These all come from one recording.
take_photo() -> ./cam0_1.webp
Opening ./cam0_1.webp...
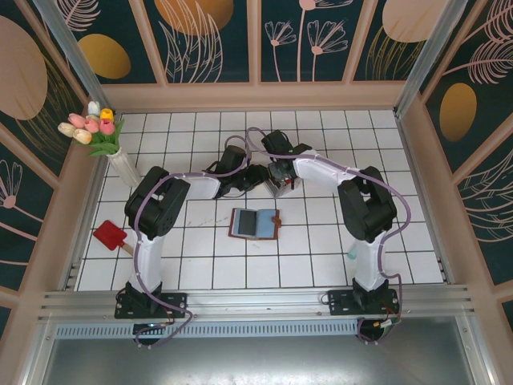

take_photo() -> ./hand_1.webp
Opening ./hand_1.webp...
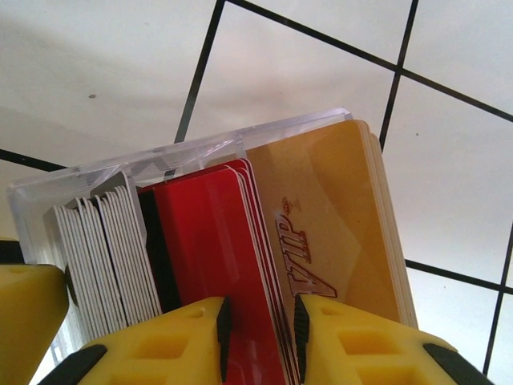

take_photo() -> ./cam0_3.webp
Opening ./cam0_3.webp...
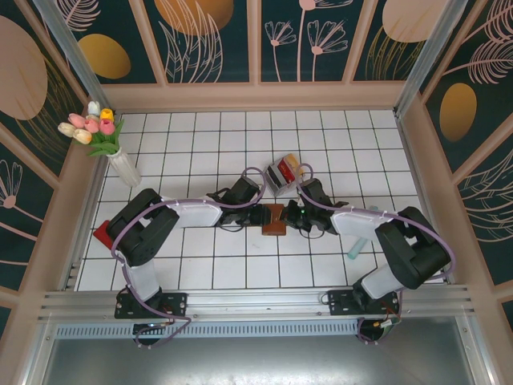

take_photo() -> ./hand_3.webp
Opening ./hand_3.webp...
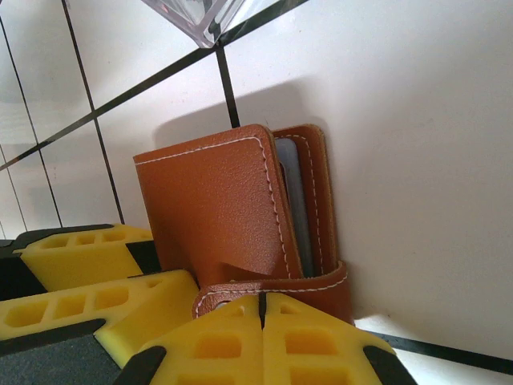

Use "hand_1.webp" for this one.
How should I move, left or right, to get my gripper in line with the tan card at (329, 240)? Right
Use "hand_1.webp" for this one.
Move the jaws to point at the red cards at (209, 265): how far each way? Left by 1.5cm, up by 1.5cm
